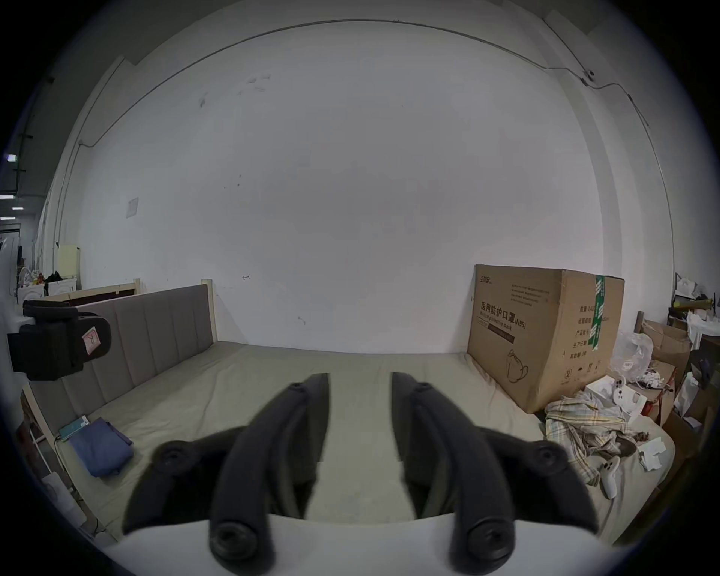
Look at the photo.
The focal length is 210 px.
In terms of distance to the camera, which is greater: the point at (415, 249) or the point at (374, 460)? The point at (415, 249) is farther.
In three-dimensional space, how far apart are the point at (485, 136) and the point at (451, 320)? About 111.1cm, straight-line.
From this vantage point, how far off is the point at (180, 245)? 106.7cm or so.
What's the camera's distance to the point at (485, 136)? I'd say 89.9cm.
